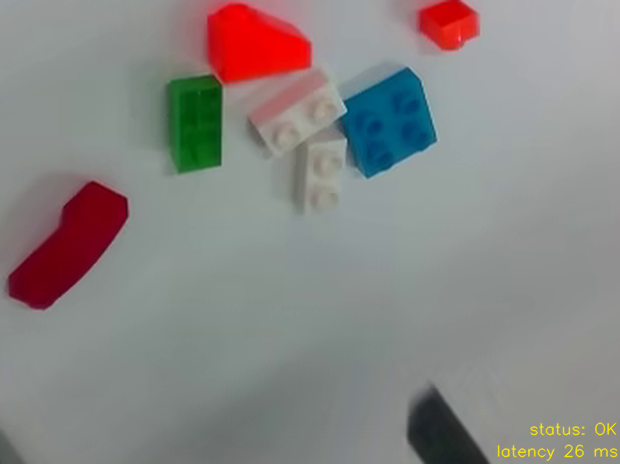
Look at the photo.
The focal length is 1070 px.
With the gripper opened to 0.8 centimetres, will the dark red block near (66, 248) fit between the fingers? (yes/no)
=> No.
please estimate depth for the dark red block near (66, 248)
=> About 36.2 centimetres.
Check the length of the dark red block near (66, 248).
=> Around 5.0 centimetres, longest side.
